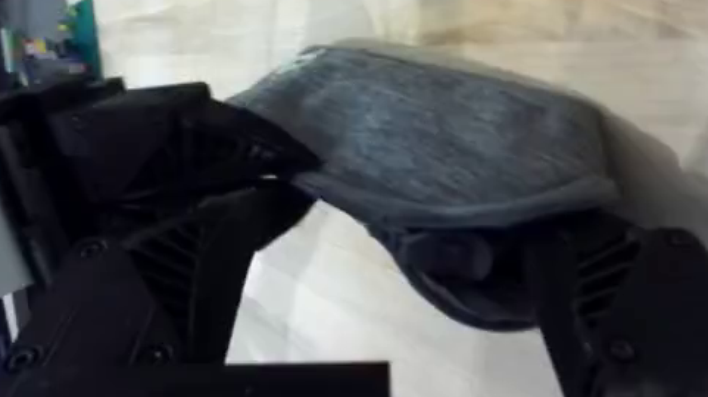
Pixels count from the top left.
- depth of the bag seen at (434,144): 20.0 cm
- estimated depth of the point at (432,356): 32.5 cm
- the point at (139,6) observed depth: 63.6 cm
